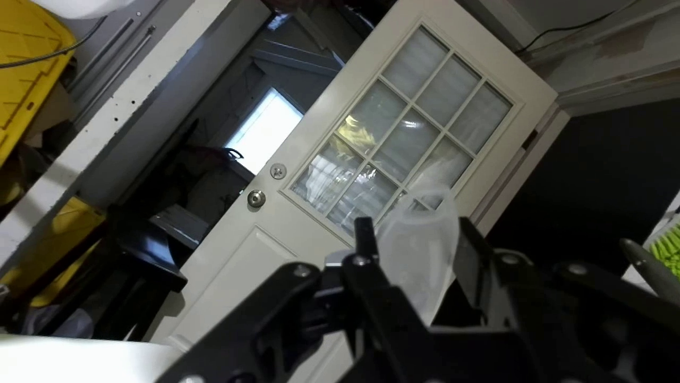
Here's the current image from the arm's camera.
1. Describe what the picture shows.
A tilted view shows a black gripper with a translucent plastic object near its fingers, in front of an open off-white door with glass panes and a cluttered area beyond it.
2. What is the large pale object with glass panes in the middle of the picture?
A door
3. Give the depth of the handle @ (417, 249) relative to the camera. Measure in metres. Answer in JSON.
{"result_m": 0.18}
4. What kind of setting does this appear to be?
It is an indoor space by an open door, with a cluttered, dark area beyond the doorway.
